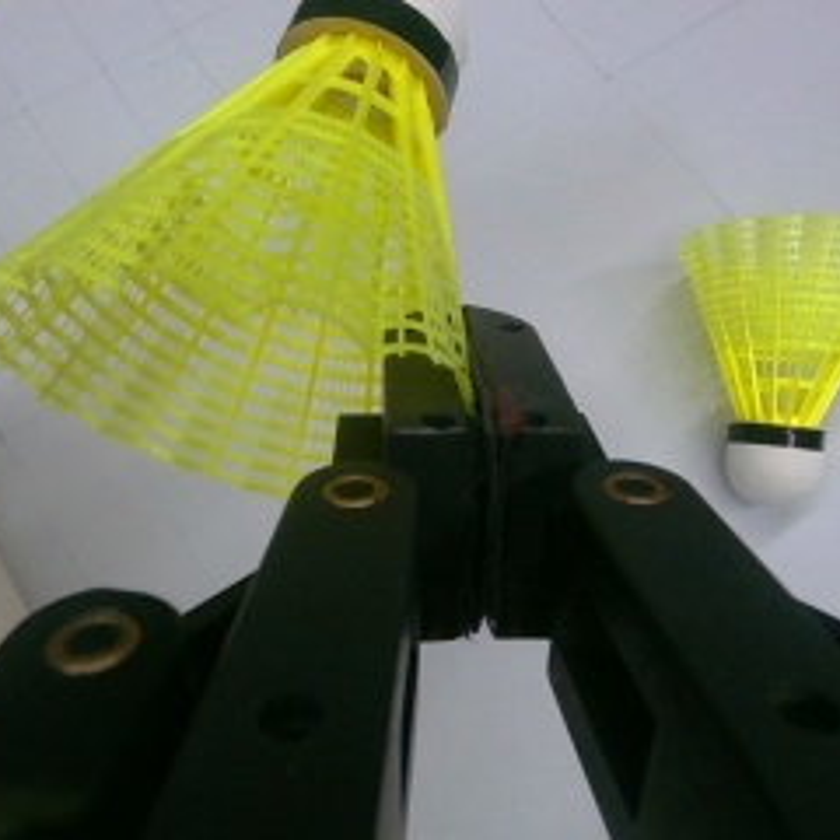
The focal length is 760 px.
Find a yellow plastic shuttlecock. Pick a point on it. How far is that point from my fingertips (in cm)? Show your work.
Where the fingertips would meet: at (447, 387), depth ≈ 10.8 cm
Yellow plastic shuttlecock: at (796, 274), depth ≈ 20.3 cm
Ahead = object depth - fingertip depth = 20.3 - 10.8 = 9.5 cm
Right of the fingertips ≈ 9.8 cm
Down from the fingertips ≈ -3.5 cm
Total distance = √(ahead² + right² + down²) = √(9.5² + 9.8² + (-3.5)²) = 14.1 cm
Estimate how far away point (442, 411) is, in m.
0.090
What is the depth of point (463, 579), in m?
0.088
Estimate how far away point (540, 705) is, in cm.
21.8
